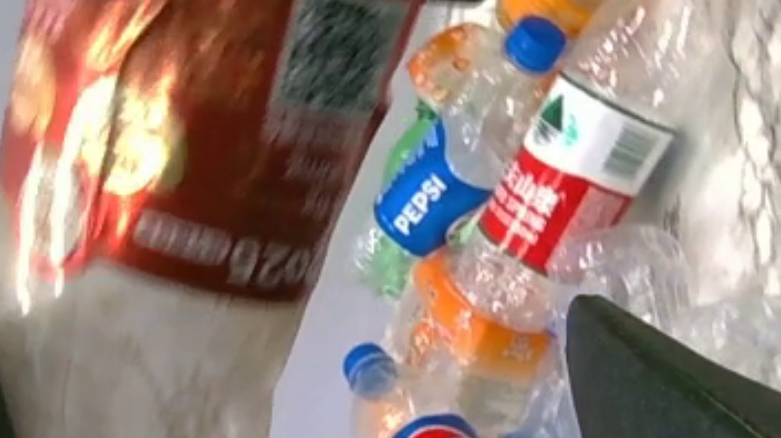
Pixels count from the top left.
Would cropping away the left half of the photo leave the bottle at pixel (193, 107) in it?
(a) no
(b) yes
(a) no
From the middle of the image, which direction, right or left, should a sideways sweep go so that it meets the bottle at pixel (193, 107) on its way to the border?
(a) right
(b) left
(b) left
